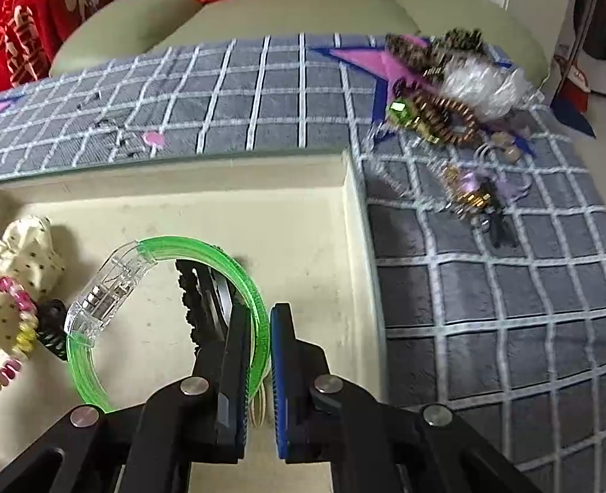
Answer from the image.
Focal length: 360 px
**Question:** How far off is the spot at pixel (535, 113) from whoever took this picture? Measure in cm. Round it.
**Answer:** 29 cm

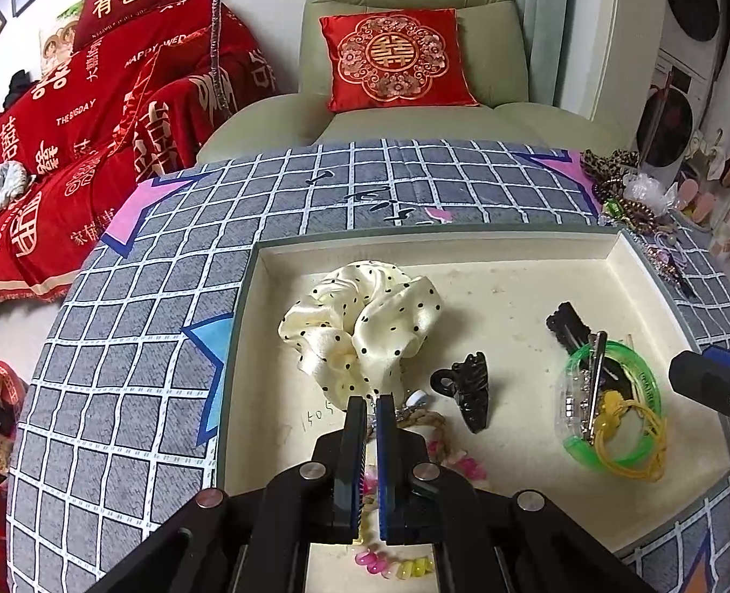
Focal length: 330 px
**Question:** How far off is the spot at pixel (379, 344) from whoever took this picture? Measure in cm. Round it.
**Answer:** 15 cm

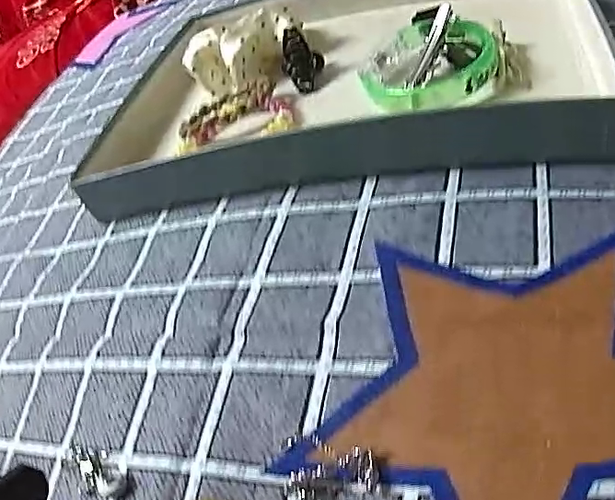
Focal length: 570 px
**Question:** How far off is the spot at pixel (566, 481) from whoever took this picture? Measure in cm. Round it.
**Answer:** 14 cm

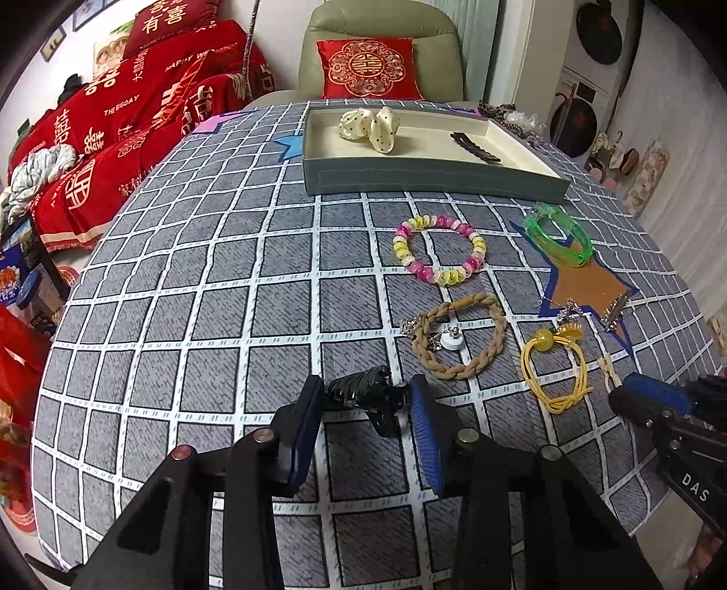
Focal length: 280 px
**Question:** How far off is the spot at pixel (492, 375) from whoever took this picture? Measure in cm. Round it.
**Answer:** 14 cm

